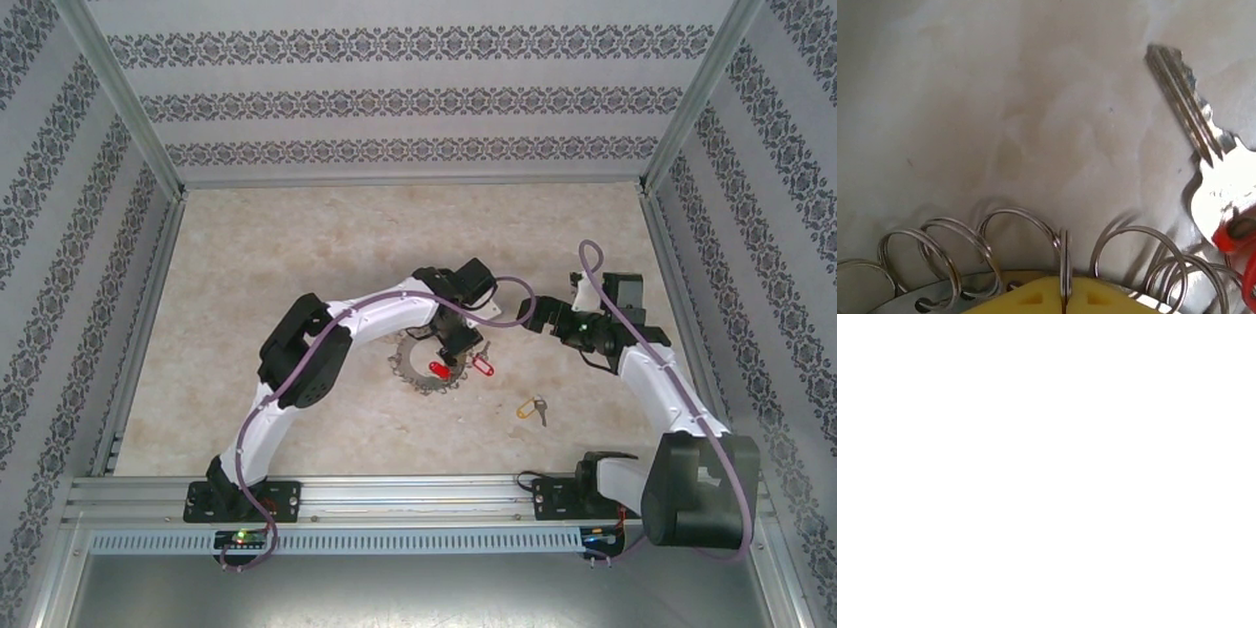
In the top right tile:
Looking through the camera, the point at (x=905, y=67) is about 4 in away.
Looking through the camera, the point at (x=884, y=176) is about 4 in away.
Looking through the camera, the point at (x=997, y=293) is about 4 in away.
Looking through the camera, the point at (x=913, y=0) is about 4 in away.
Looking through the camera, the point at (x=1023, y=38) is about 4 in away.
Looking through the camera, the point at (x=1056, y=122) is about 4 in away.
